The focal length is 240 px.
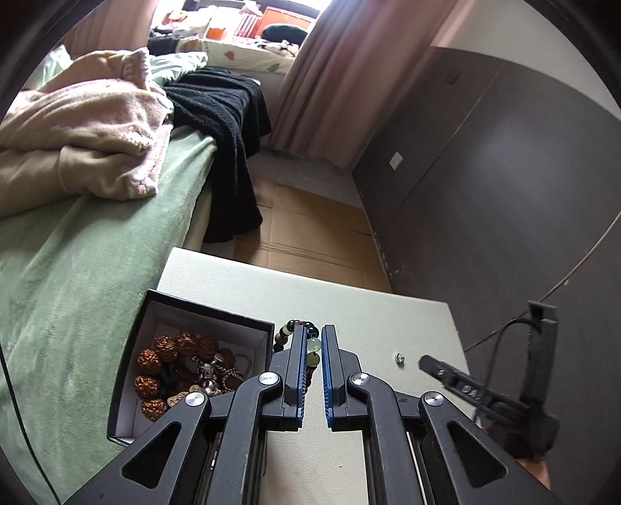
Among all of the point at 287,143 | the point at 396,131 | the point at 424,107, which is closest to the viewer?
the point at 424,107

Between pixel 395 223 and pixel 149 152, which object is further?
pixel 395 223

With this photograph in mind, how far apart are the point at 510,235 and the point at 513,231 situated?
0.051ft

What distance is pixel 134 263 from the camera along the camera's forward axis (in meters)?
0.207

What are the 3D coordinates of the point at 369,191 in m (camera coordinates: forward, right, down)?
(1.356, 0.344, -0.472)

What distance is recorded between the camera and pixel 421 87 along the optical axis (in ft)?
3.136

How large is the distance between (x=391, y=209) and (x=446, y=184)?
0.362 meters

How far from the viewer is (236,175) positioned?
584 millimetres

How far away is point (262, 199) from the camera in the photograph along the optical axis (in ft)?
3.492

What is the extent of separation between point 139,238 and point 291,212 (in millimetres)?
894

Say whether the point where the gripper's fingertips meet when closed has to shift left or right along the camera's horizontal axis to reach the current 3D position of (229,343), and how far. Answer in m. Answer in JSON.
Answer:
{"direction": "left", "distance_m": 0.068}

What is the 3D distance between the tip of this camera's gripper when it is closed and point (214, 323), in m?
0.078

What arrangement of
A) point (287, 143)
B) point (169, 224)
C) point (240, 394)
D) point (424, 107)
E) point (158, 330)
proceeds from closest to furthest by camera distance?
point (240, 394) < point (158, 330) < point (169, 224) < point (424, 107) < point (287, 143)

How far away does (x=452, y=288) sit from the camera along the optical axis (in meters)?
0.718

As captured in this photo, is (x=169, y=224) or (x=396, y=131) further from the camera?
(x=396, y=131)

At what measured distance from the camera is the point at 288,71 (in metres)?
0.944

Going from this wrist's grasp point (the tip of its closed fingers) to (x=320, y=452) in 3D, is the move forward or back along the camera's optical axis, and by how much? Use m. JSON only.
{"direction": "forward", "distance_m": 0.039}

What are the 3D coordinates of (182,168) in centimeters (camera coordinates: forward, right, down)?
(33.1, -21.8, -16.9)

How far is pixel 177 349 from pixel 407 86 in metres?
1.590

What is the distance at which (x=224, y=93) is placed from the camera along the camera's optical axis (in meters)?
0.620

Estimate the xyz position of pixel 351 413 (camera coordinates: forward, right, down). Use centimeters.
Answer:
(6.3, 1.2, 4.4)

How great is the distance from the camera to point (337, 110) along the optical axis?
1.183m

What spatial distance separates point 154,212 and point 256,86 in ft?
2.994

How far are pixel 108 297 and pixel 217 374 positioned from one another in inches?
5.56

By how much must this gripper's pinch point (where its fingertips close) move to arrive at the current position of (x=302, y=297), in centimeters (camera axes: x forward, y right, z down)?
(14.0, -1.1, -0.3)

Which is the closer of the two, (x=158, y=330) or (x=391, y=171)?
(x=158, y=330)

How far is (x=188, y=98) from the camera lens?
399 millimetres
